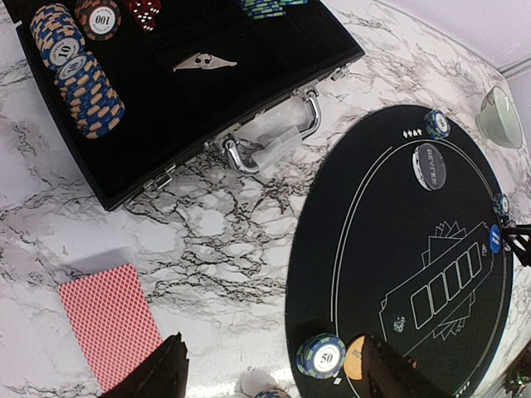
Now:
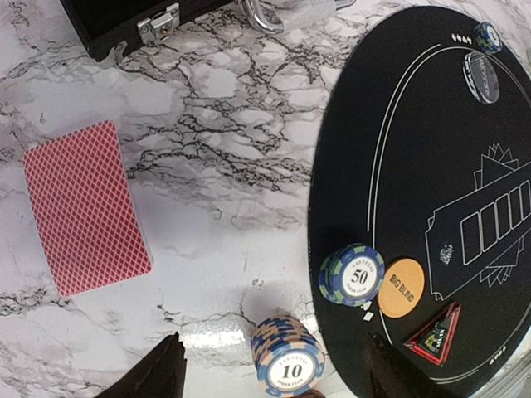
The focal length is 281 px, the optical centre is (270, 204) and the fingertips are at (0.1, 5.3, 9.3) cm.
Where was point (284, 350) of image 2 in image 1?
out of view
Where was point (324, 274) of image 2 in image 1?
[300, 357]
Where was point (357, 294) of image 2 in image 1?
[325, 370]
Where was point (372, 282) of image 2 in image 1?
[336, 360]
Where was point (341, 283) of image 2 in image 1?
[313, 365]
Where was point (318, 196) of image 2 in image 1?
[291, 302]
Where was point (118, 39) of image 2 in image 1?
[128, 197]
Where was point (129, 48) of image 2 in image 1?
[135, 196]
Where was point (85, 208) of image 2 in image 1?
[117, 324]
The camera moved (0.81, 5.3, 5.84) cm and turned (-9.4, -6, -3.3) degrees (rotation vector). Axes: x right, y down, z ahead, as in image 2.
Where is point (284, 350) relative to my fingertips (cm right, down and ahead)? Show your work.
Same point in image 1: out of view, so can't triangulate
Depth ≈ 13.8 cm
Right of the camera ≈ 0.7 cm
Down from the camera ≈ 7.9 cm
Offset = (right, down, depth) - fingertips = (0.7, 7.9, 13.8) - (0.1, 5.3, 9.3) = (0.6, 2.6, 4.5) cm
Is that point where the fingertips would close? no
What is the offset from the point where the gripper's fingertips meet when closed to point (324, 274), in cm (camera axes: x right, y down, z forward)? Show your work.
Same point in image 1: (300, 357)
Lens distortion: too large to triangulate
Depth ≈ 17.8 cm
Right of the camera = (x - centre x) × depth / focal length = (324 - 270) × 17.8 / 281 = 3.4 cm
Down from the camera = (y - centre y) × depth / focal length = (274 - 204) × 17.8 / 281 = 4.4 cm
Offset = (right, down, depth) - fingertips = (3.4, 4.4, 17.8) - (0.1, 5.3, 9.3) = (3.3, -0.9, 8.5) cm
Is that point where the fingertips would close? no
